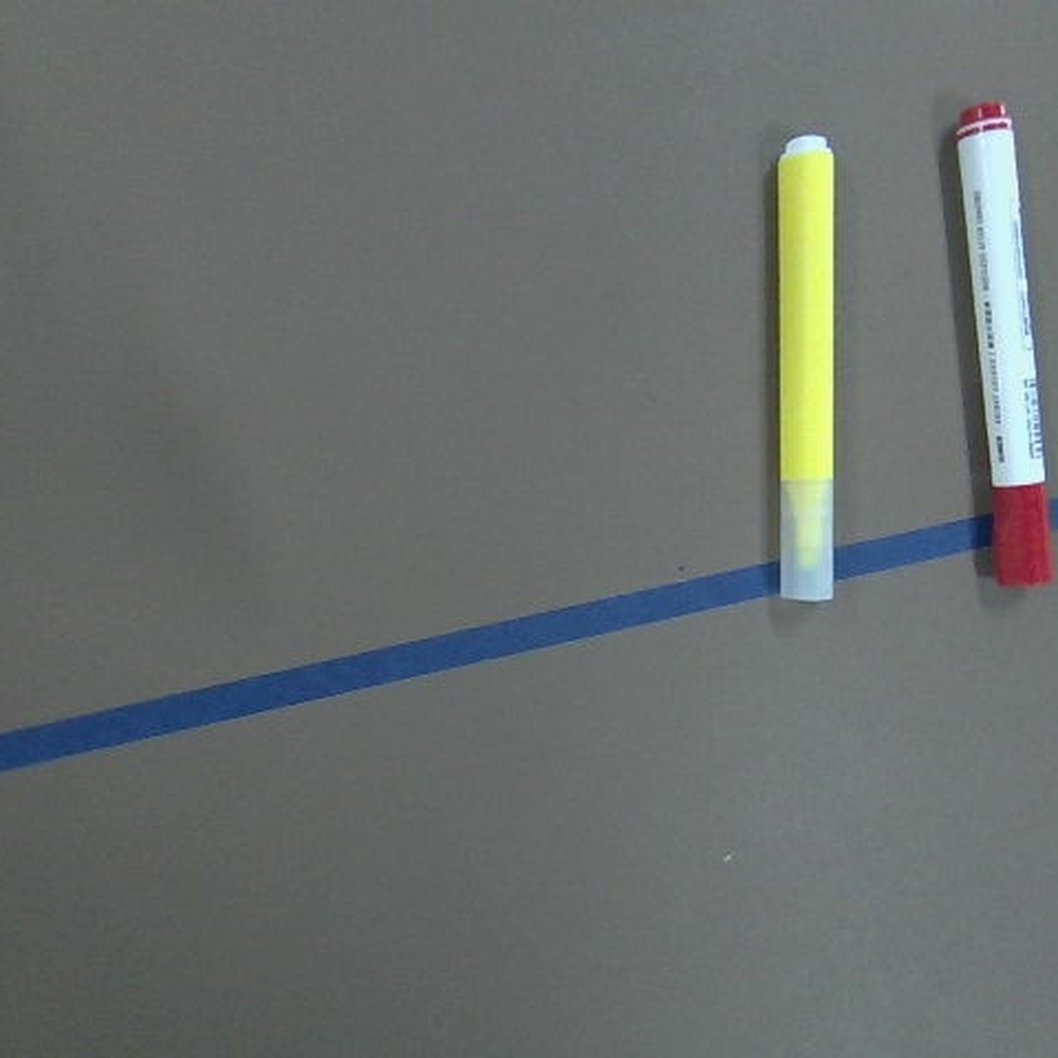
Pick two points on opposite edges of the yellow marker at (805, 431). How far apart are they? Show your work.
Actual size: about 13.1 cm
Opposite edges: (805, 135), (805, 598)
Size in the image = 598 - 135 = 463 px
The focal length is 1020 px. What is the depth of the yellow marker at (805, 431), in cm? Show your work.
Distance = focal length * actual size / size in the image = 1020 * 13.1 / 463 = 28.9 cm
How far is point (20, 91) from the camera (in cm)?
25.6
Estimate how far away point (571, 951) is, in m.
0.299
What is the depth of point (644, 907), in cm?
30.2
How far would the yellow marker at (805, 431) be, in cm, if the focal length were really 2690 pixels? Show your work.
Distance = focal length * actual size / size in the image = 2690 * 13.1 / 463 = 76.1 cm
